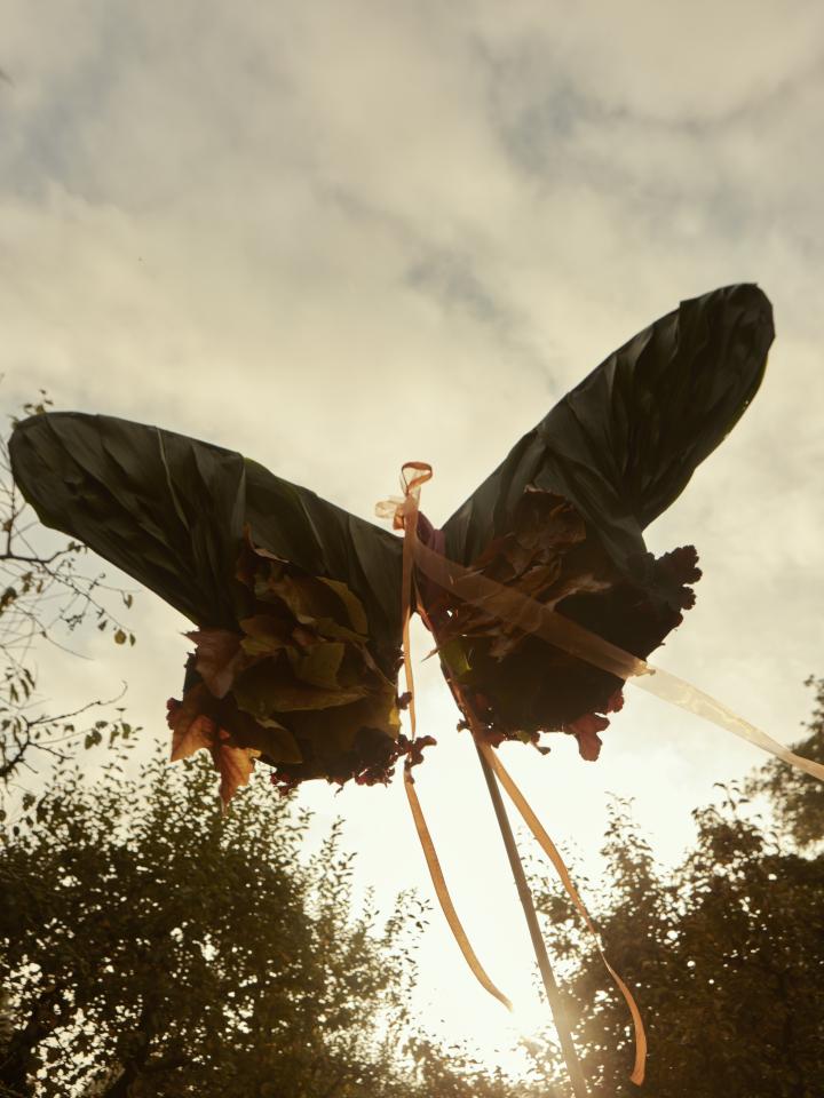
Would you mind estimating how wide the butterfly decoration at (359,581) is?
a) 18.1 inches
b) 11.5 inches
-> a) 18.1 inches
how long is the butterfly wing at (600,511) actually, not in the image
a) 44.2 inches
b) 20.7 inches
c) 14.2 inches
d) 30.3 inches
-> c) 14.2 inches
